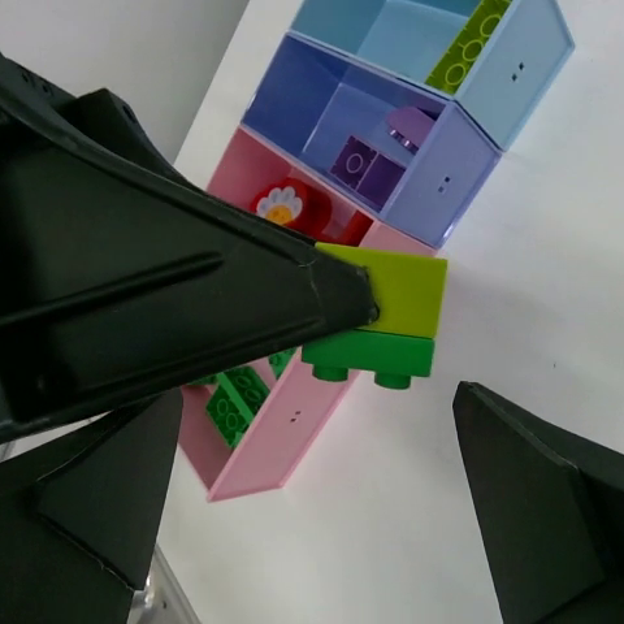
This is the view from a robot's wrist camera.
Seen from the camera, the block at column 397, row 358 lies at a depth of 4.8 in.
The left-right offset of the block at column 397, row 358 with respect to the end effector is 0.8 in right.
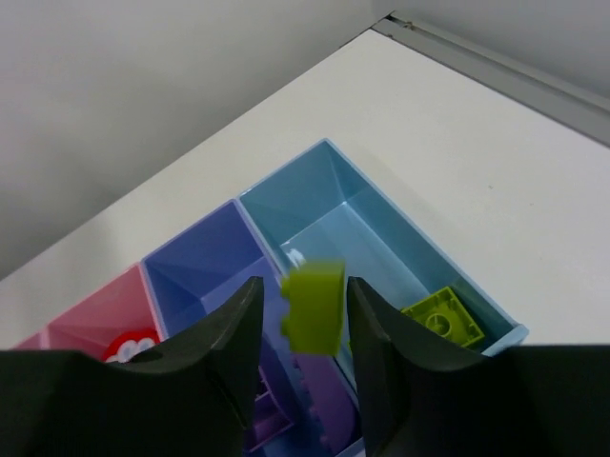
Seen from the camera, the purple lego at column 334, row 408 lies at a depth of 7.7 in.
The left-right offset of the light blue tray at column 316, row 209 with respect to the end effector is 0.3 in right.
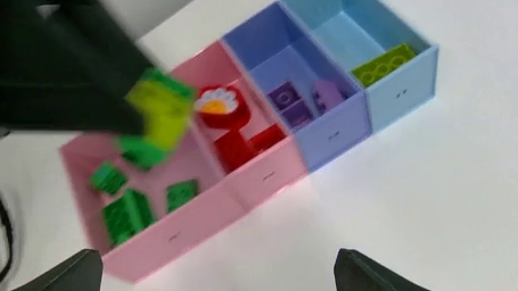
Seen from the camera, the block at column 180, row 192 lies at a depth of 19.2 in.
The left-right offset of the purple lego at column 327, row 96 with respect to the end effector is 4.3 in right.
